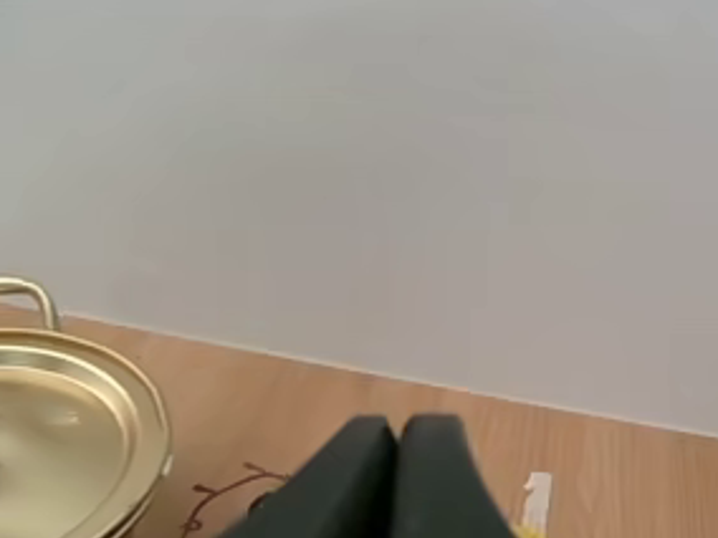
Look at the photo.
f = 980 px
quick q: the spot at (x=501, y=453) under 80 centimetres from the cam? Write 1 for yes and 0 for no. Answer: 1
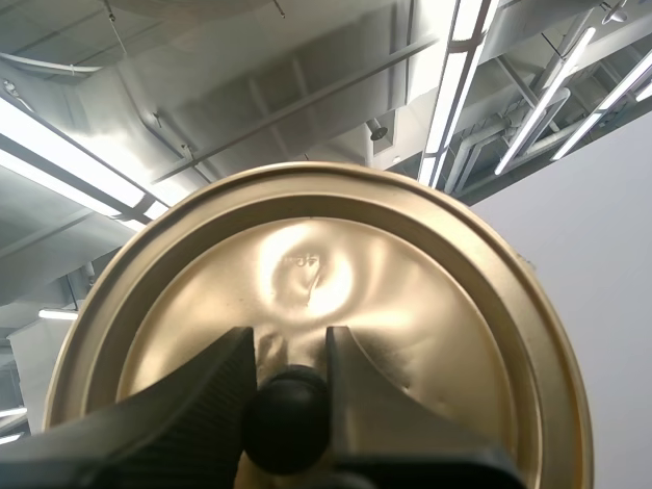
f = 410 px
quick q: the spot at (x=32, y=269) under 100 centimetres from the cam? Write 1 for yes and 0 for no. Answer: 0
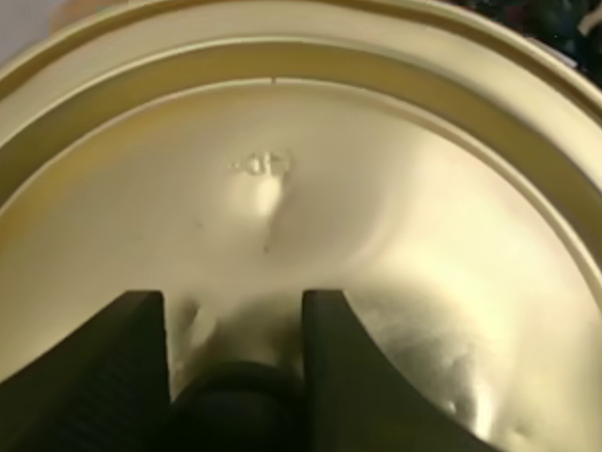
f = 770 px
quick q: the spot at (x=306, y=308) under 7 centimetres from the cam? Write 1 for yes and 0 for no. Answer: 0
